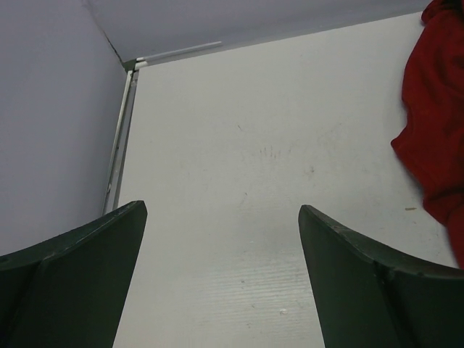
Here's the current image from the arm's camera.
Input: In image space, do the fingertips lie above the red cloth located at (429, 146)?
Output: No.
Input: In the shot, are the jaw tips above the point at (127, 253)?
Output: Yes.
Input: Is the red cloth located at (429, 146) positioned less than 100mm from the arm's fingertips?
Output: No.
